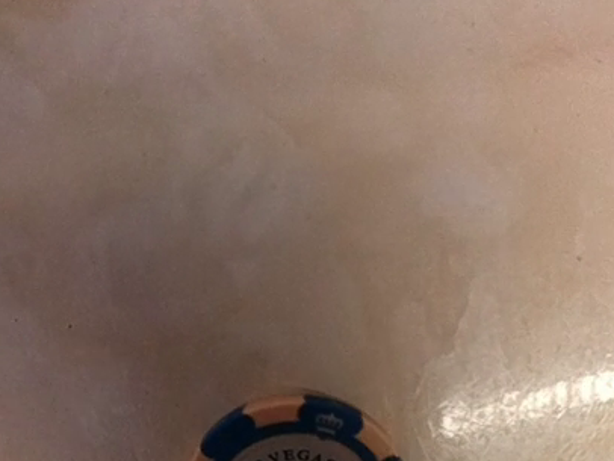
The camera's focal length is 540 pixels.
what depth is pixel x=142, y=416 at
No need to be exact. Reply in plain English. Close to 87 mm.
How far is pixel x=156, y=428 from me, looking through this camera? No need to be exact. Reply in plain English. Depth: 87 mm.
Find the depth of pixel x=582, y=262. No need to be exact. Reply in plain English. Roughly 85 mm.
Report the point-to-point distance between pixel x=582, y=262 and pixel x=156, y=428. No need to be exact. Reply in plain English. Around 81 mm, point to point.
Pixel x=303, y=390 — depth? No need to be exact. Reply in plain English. Roughly 87 mm from the viewpoint.
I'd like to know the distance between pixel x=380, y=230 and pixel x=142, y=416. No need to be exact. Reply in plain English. It comes to 52 mm.
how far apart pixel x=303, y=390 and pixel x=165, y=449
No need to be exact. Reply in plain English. roughly 28 mm
